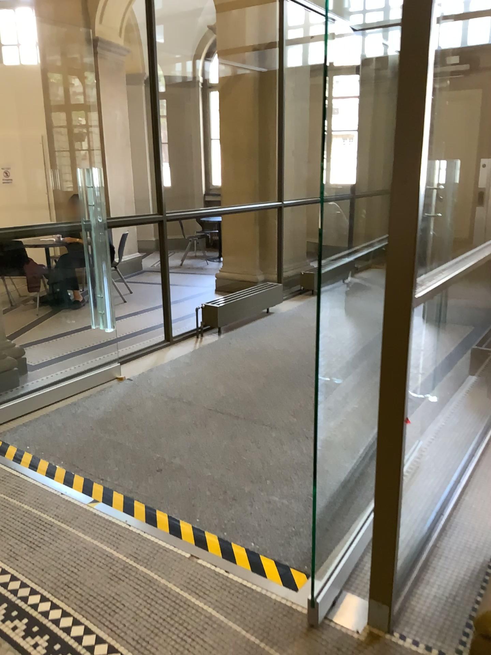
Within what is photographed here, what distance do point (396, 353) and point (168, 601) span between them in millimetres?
1237

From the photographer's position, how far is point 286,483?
273 centimetres

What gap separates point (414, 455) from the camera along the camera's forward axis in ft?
9.77

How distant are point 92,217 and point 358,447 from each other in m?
2.35

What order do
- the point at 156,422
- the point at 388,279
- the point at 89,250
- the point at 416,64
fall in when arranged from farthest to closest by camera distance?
the point at 89,250
the point at 156,422
the point at 388,279
the point at 416,64

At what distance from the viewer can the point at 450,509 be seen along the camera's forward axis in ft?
8.16

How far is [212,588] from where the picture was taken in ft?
6.70

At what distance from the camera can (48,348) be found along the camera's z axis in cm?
481

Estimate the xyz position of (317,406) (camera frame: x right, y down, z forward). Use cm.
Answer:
(39, 45, 305)

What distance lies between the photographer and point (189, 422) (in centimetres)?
340

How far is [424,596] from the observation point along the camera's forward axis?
78.7 inches

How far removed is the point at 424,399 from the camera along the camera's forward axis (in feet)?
12.2

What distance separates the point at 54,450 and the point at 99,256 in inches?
56.1

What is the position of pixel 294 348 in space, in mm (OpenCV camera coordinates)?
(416, 196, 4777)

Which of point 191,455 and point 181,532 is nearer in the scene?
point 181,532

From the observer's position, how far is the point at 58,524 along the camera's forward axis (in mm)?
2439

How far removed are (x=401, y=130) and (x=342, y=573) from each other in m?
1.58

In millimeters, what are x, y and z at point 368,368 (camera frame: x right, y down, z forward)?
(955, 336, 4281)

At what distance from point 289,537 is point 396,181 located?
5.16 ft

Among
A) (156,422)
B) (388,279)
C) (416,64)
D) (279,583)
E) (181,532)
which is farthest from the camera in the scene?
(156,422)

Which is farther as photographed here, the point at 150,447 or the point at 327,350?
the point at 327,350

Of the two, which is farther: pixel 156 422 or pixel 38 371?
pixel 38 371

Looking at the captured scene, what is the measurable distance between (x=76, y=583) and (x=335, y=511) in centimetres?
114
